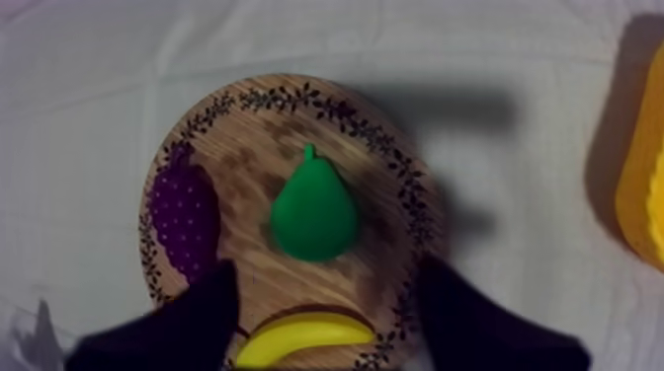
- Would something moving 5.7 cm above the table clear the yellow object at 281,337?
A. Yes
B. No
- A
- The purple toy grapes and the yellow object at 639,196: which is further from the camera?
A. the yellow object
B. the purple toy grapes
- B
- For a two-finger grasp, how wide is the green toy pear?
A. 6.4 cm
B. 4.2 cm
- A
